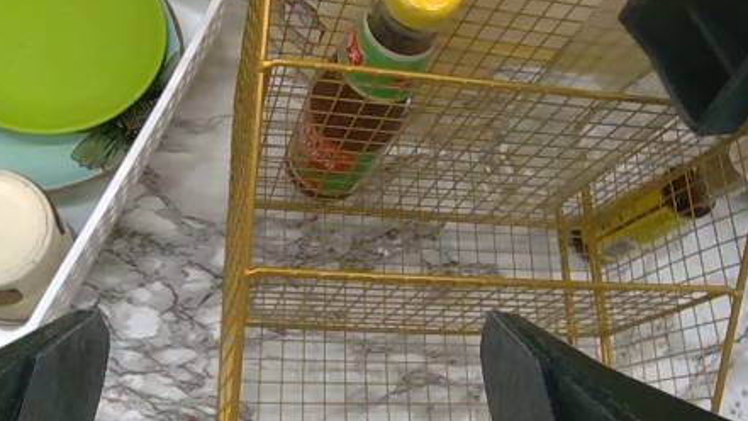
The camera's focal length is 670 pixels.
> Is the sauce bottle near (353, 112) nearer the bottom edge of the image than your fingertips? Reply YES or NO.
NO
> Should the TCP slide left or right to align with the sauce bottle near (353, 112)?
right
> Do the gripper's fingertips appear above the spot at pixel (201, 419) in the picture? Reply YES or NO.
YES
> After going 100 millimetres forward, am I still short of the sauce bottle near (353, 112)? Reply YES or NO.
YES
